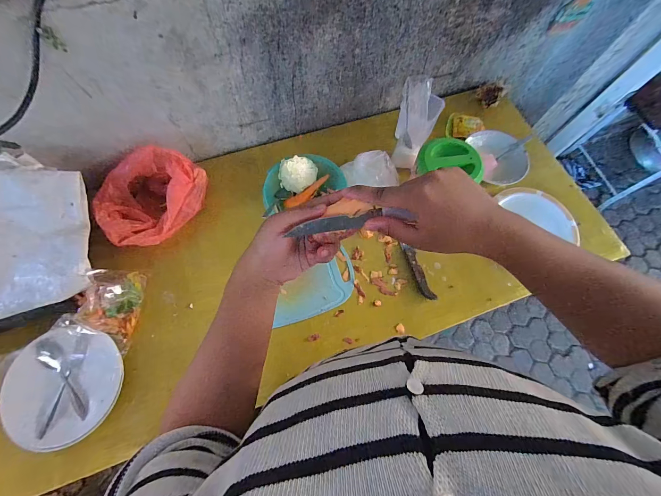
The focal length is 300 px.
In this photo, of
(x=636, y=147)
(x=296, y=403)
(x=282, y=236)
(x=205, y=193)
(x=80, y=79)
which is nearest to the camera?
(x=296, y=403)

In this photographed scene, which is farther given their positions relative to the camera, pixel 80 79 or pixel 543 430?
pixel 80 79

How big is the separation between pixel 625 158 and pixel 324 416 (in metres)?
2.151

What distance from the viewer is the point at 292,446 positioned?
0.679 ft

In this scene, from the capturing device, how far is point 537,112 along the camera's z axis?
42.23 inches

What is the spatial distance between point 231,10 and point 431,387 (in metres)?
0.634

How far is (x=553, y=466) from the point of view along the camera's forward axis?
6.91 inches

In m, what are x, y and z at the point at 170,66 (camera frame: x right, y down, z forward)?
(-0.294, -0.334, 0.556)

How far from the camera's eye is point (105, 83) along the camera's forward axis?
546 mm

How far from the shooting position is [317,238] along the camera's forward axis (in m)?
0.336

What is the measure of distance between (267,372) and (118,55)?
61.6 cm

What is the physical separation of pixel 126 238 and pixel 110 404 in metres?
0.321

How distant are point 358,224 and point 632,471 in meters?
0.257

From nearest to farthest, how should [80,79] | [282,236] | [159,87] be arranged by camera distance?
[282,236], [80,79], [159,87]

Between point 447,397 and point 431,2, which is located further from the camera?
point 431,2

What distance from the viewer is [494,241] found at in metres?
0.281

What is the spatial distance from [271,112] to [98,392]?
68.6 cm

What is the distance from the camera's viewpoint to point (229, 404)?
1.126ft

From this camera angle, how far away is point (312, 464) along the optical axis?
0.637 ft

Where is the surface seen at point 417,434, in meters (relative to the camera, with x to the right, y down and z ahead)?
(0.058, 0.124, 0.201)

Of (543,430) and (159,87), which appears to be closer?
(543,430)

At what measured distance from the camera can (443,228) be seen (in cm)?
28.1

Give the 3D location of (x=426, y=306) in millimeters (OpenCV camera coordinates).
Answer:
(212, 129, 663)
